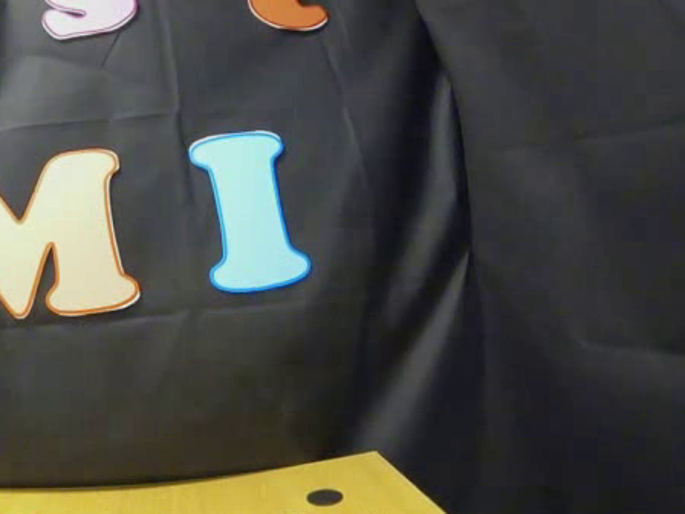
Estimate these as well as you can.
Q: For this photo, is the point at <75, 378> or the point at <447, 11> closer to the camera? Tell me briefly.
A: The closer one is the point at <75, 378>.
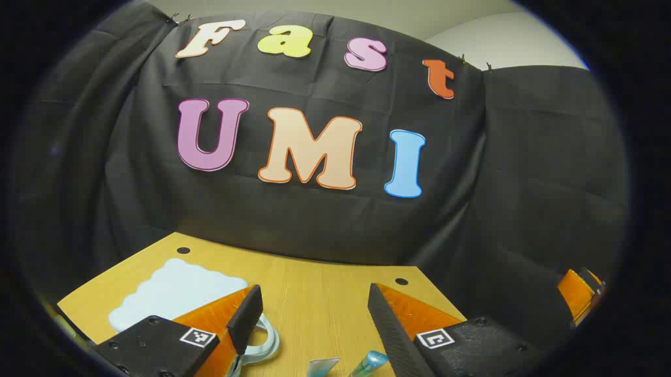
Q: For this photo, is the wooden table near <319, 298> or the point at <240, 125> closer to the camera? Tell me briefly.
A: The closer one is the wooden table near <319, 298>.
